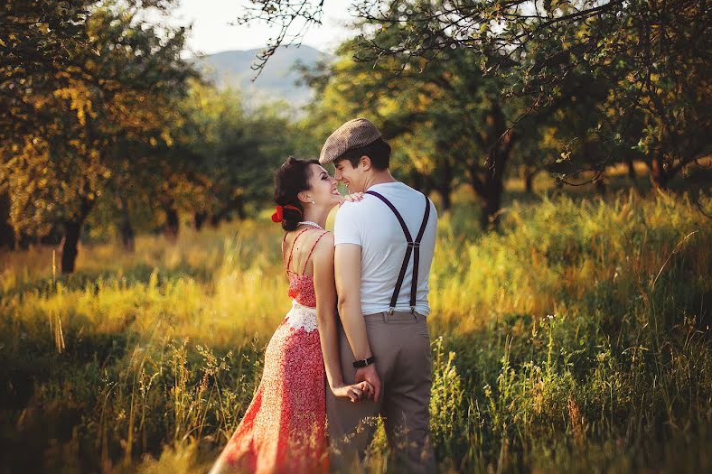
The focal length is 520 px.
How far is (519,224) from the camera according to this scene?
10.7m

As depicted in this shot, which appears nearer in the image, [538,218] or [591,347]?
[591,347]

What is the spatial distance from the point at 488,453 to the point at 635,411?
3.75 ft

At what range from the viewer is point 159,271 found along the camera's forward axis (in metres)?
10.9

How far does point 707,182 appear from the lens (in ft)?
34.4

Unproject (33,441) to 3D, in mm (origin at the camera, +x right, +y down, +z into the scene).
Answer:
(-1546, 984, 2484)

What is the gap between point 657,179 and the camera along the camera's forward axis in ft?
44.3

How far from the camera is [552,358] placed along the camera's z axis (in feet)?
16.2

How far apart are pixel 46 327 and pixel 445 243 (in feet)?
25.1

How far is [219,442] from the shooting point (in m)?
3.70

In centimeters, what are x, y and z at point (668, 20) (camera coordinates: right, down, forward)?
(262, -183, 443)

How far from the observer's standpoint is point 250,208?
4136 centimetres

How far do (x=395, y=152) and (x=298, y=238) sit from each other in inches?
460

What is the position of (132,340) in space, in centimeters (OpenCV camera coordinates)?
(-254, 118, 590)

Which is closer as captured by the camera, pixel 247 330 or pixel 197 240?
pixel 247 330

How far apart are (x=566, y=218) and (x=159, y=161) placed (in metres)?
9.80

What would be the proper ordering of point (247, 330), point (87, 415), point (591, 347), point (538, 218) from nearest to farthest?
point (87, 415), point (591, 347), point (247, 330), point (538, 218)

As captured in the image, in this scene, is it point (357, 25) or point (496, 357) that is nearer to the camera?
point (496, 357)

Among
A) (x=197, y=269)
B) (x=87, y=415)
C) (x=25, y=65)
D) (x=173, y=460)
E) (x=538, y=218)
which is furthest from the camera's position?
(x=197, y=269)

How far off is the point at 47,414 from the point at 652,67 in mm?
4688

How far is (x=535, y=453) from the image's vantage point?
2.87 m

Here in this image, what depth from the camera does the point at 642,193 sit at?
15437 millimetres

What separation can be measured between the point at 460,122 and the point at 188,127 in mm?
9027
